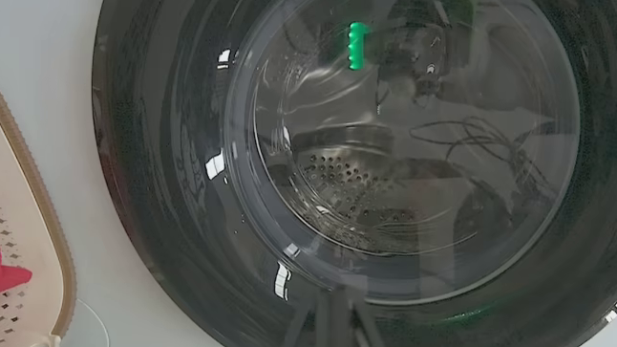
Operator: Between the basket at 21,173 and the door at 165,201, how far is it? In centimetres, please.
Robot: about 13.9 centimeters
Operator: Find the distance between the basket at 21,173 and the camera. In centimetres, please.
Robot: about 43.0 centimeters
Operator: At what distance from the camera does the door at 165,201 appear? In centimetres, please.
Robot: about 39.9 centimeters
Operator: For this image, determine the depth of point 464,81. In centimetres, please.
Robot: about 37.1 centimeters
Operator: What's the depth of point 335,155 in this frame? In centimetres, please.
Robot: about 41.5 centimeters
